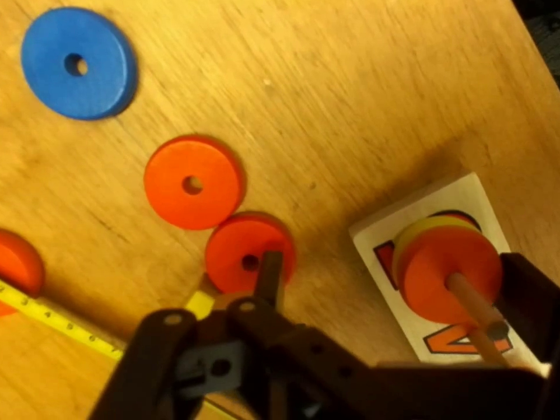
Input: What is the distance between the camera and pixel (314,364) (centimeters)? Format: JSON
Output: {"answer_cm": 8.7}
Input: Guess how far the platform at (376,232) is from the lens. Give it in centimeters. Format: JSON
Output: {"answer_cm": 16.5}
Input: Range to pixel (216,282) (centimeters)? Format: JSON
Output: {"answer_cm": 17.5}
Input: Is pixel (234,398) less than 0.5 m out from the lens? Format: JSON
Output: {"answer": true}
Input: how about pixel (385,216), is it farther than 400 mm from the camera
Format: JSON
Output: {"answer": false}
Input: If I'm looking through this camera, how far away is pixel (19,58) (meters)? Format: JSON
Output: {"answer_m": 0.163}
